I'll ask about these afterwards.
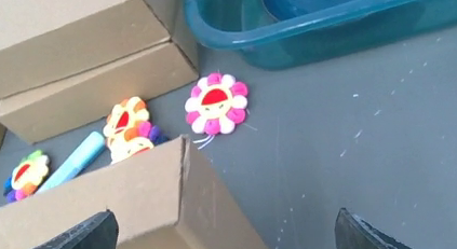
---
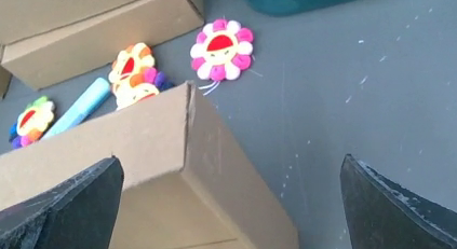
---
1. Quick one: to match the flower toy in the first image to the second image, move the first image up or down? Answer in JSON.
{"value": "up"}
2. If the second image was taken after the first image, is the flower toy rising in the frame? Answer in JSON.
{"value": "yes"}
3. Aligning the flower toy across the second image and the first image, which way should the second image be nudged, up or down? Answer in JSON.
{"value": "down"}
